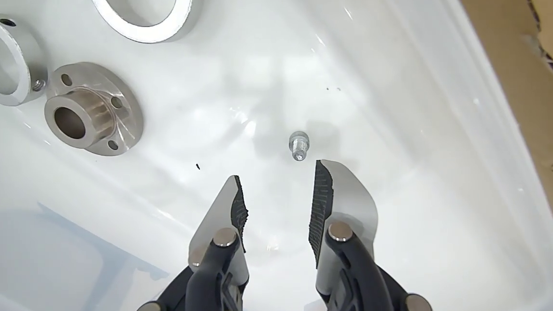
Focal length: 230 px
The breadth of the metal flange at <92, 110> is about 0.058 m.
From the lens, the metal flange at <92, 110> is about 0.119 m away.
